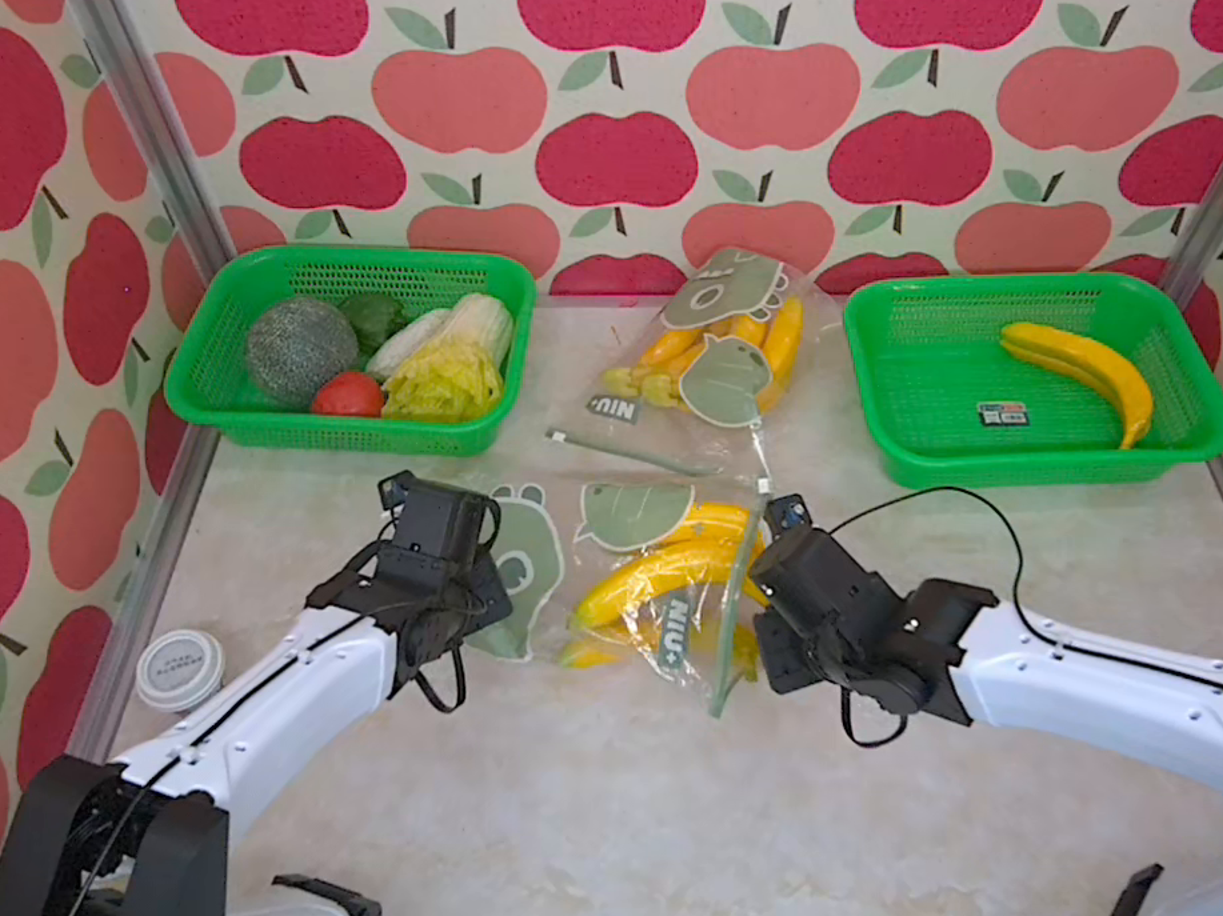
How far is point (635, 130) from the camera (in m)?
1.09
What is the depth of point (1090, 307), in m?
1.15
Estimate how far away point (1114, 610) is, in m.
0.97
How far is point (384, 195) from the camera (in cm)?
115.8
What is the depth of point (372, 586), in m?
0.65
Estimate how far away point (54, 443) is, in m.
0.90
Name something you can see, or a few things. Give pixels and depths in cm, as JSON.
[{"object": "green basket with vegetables", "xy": [346, 347], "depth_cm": 108.0}, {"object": "small white lidded bottle", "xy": [172, 666], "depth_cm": 85.9}, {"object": "green broccoli head", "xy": [296, 344], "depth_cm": 104.8}, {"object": "yellow-green cabbage", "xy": [444, 364], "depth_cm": 102.9}, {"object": "green pepper", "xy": [372, 318], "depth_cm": 115.0}, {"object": "bananas in far bag", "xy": [656, 375], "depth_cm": 108.9}]
